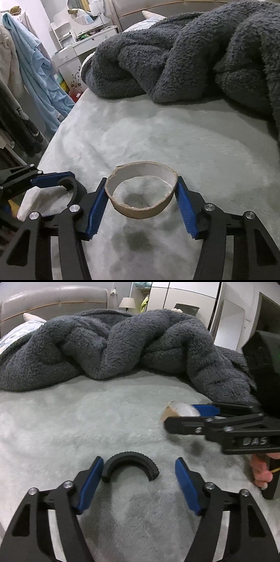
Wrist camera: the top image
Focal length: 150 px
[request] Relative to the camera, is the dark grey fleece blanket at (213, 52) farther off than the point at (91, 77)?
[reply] no
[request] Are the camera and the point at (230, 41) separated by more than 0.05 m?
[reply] yes
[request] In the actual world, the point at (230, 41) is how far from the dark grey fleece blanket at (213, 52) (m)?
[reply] 0.035 m
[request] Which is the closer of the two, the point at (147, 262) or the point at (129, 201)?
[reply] the point at (147, 262)
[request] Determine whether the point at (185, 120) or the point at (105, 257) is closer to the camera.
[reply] the point at (105, 257)
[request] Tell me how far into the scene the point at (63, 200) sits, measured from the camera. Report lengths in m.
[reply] 0.158 m
